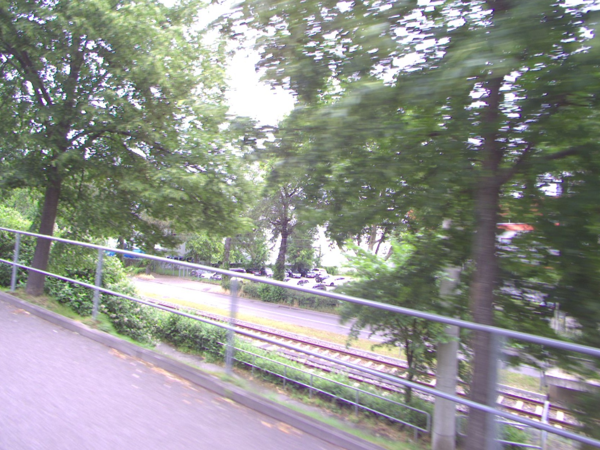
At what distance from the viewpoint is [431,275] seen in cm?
384

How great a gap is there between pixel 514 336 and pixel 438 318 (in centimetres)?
81

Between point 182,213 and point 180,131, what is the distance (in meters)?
2.01

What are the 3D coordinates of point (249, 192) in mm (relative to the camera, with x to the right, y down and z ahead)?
(-940, -576, 6819)

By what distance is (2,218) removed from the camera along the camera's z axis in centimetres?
1372

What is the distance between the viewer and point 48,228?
6910mm

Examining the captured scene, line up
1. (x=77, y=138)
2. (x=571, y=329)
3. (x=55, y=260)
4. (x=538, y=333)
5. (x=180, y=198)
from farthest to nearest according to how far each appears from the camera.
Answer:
(x=55, y=260), (x=77, y=138), (x=180, y=198), (x=538, y=333), (x=571, y=329)

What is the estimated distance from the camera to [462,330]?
9.83 m

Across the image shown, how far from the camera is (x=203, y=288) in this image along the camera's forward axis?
43875mm

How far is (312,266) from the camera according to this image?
233 feet

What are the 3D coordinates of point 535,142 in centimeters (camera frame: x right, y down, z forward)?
(169, -57, 276)

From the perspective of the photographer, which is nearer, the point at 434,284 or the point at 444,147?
the point at 444,147

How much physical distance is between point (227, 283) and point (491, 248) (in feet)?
127

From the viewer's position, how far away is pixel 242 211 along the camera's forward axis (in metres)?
6.95

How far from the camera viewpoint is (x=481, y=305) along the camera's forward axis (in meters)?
3.09

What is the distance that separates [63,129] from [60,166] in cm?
184

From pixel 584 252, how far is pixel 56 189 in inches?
319

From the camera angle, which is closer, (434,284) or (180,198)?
(434,284)

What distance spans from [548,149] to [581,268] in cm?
89

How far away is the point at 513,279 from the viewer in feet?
12.8

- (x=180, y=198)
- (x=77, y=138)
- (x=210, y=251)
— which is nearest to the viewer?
(x=180, y=198)

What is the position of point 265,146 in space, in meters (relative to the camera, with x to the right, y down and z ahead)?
(-0.40, -0.87, 4.23)
